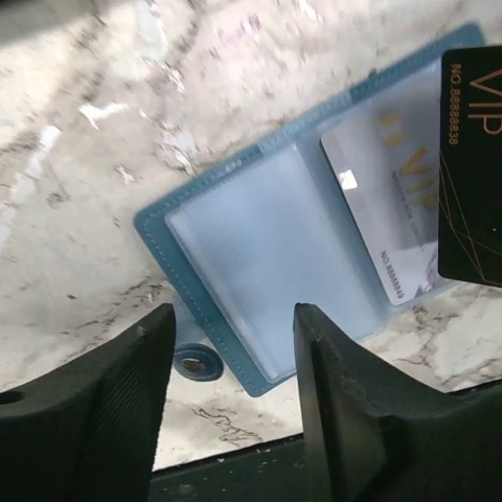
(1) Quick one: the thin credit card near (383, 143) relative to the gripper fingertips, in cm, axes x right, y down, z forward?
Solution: 5.9, -6.5, 3.6
